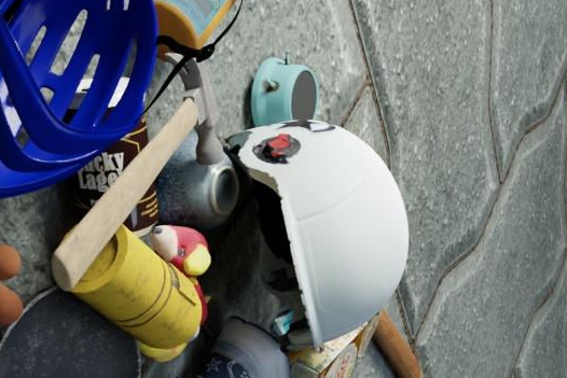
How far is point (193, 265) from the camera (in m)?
0.947
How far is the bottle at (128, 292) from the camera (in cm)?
86.3
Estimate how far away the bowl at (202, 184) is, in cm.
99.8
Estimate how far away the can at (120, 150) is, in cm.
84.7
